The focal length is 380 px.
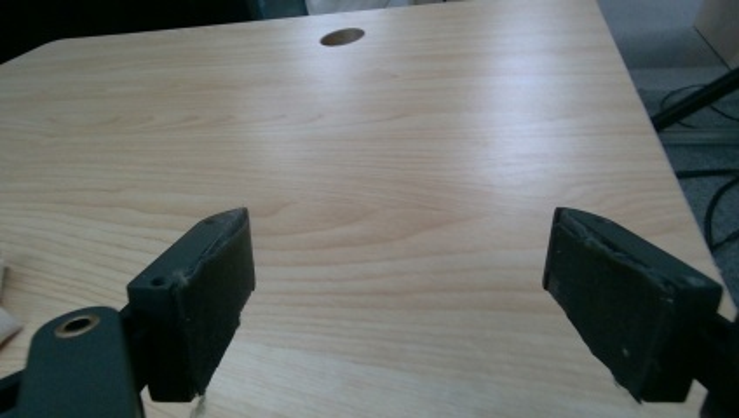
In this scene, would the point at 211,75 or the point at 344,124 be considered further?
the point at 211,75

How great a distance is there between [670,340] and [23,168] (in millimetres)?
434

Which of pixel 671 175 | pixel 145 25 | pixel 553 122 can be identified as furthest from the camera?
pixel 145 25

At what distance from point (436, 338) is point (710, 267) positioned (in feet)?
0.373

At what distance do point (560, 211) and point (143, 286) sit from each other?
0.088 meters

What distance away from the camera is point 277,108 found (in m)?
0.314

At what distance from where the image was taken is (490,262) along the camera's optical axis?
0.169 meters

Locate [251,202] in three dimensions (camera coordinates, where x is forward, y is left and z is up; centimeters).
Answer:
(23.0, 7.1, 0.4)

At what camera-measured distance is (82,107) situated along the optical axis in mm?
402

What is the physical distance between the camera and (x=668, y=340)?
63 millimetres

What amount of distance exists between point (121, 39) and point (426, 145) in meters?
0.574

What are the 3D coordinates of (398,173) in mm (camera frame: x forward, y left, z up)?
(224, -18, 22)

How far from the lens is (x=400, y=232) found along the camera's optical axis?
191 mm

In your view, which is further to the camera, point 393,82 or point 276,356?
point 393,82

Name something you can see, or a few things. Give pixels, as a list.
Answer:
- sock (6,317)

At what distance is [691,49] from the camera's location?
1440 mm

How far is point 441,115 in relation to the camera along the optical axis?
0.259m

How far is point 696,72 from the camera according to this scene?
1434 millimetres
